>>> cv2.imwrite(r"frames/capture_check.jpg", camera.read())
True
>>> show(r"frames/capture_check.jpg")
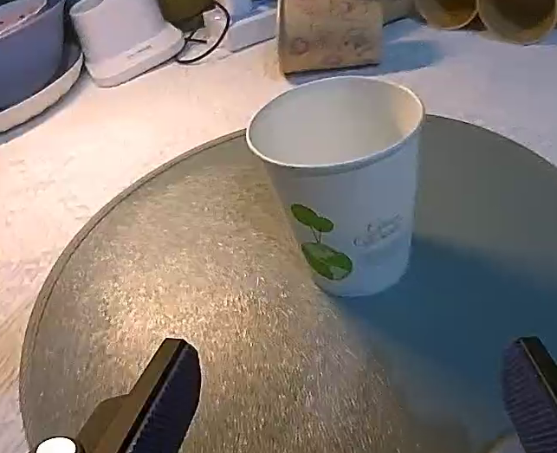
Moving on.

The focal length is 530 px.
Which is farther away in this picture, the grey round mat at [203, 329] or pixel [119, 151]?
pixel [119, 151]
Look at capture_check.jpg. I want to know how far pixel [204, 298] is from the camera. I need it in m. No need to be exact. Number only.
0.27
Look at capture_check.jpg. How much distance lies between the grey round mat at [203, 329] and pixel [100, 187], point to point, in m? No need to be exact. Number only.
0.16
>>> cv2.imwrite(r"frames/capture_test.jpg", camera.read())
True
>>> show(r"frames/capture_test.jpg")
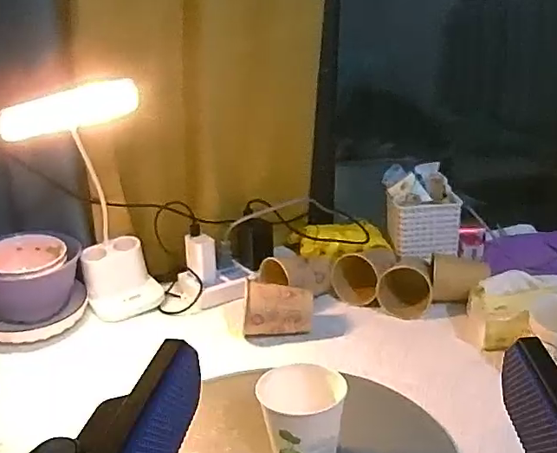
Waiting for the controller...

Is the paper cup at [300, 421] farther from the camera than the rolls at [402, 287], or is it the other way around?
rolls
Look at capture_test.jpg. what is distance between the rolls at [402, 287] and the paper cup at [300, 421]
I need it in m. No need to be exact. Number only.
0.35
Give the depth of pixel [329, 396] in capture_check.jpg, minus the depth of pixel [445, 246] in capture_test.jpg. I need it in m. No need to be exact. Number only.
-0.56
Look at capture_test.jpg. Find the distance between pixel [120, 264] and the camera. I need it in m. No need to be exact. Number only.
0.71
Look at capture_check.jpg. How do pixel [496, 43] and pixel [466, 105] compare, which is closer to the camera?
pixel [466, 105]
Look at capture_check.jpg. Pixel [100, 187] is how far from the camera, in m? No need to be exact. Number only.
0.37
